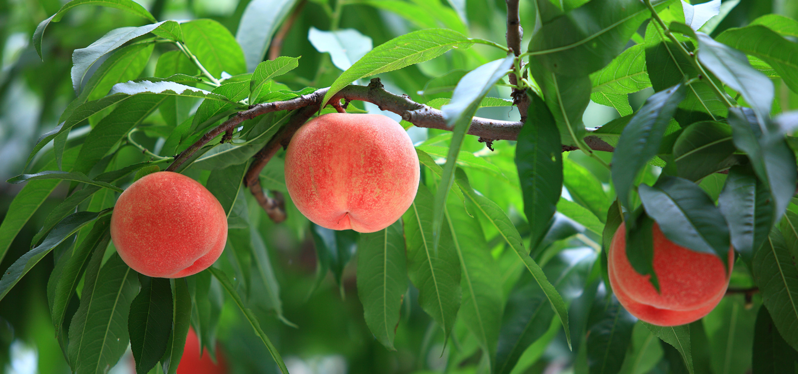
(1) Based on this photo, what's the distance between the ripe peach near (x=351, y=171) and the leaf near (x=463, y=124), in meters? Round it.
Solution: 0.09
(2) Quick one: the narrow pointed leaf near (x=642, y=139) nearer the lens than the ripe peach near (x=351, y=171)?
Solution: yes
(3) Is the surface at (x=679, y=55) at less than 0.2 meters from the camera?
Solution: no
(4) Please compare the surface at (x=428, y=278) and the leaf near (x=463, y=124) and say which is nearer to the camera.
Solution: leaf near (x=463, y=124)
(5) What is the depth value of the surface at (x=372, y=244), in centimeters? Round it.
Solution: 49
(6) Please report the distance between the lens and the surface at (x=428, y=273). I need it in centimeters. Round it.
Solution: 47
